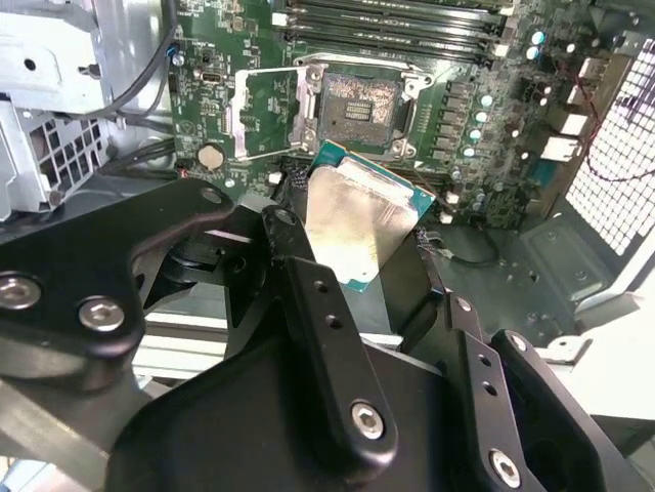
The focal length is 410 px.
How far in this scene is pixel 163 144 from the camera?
33.8 cm

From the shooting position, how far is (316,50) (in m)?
0.284

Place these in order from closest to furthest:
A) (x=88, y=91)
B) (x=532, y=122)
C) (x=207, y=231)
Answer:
(x=207, y=231) < (x=88, y=91) < (x=532, y=122)

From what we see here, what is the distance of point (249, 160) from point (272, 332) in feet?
0.871

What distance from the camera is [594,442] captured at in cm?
8.4

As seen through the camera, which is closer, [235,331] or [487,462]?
[487,462]

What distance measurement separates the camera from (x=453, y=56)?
11.20 inches

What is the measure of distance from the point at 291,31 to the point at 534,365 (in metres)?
0.258

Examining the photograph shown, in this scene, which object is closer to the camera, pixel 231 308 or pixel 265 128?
pixel 231 308

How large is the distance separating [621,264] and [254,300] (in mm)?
246

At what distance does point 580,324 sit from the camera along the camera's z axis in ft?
0.791

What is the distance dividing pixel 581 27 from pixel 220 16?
0.806ft

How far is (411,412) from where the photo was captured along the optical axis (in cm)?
7.6

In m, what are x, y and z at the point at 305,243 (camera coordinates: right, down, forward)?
(-0.005, 0.000, 0.104)

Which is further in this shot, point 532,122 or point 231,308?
point 532,122

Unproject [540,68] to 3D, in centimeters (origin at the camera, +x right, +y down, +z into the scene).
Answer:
(15.4, -12.6, 28.7)

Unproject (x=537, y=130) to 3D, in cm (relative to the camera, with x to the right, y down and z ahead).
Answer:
(16.3, -8.7, 30.9)

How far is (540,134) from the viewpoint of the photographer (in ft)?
0.993

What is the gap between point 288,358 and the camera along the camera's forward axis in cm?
7.5

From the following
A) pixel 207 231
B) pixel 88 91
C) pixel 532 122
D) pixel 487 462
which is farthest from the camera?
pixel 532 122

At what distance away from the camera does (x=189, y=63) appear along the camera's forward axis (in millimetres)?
292

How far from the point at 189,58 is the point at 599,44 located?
0.284m

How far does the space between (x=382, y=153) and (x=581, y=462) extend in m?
0.271
